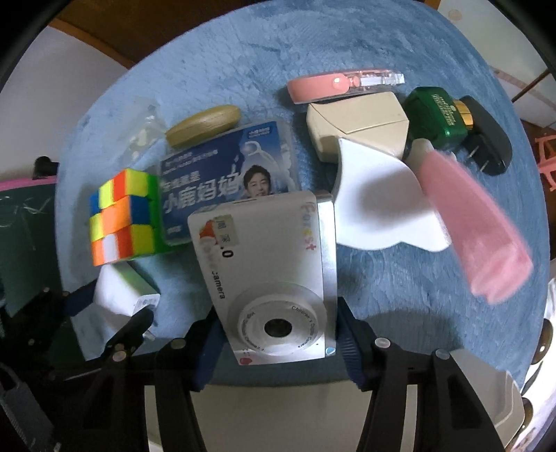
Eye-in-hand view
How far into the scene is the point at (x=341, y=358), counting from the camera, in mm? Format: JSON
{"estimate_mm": 120}
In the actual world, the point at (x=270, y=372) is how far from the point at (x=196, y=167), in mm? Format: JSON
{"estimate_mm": 137}
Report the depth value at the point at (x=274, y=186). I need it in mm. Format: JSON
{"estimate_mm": 93}
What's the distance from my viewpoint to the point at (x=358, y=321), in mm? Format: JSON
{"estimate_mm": 88}
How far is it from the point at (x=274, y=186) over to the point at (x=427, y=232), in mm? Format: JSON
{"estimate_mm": 87}
